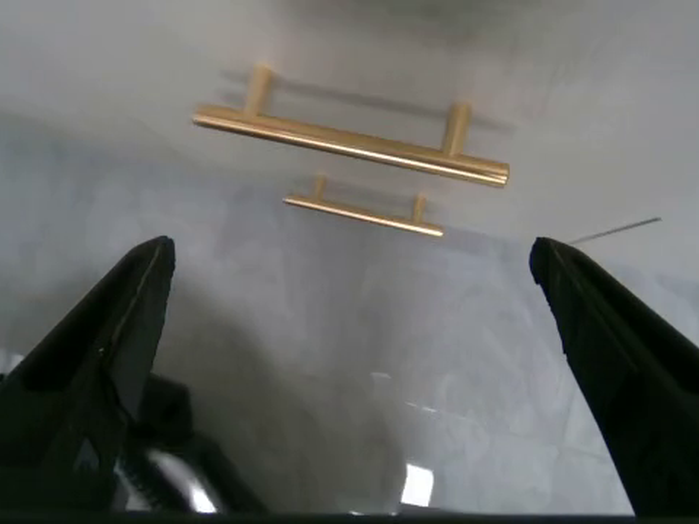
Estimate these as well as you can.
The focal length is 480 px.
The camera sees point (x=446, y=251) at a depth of 64 cm.
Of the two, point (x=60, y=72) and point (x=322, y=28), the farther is point (x=60, y=72).
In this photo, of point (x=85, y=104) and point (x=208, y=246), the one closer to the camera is point (x=85, y=104).
